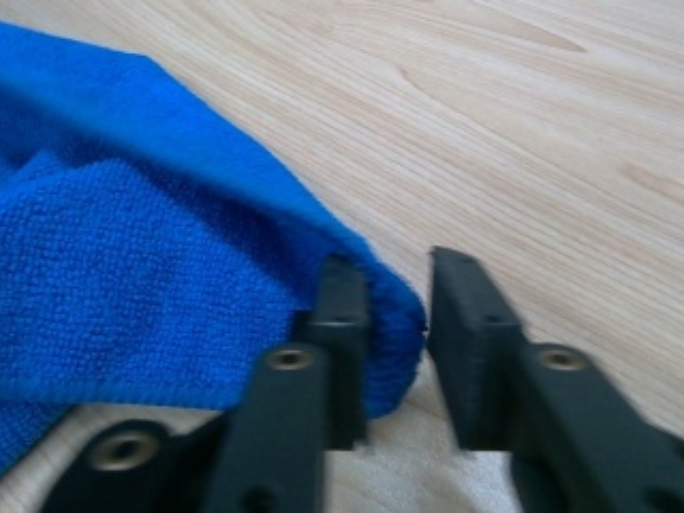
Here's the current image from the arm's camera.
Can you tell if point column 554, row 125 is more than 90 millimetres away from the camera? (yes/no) Yes.
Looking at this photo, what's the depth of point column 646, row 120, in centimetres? That's 16.4 centimetres.
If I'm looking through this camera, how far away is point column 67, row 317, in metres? Depth: 0.099 metres.
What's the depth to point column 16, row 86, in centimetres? Its depth is about 16.8 centimetres.
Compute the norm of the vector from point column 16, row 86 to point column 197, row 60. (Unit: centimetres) 6.8 centimetres or so.
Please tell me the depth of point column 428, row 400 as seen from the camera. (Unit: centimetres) Somewhere near 11.8 centimetres.
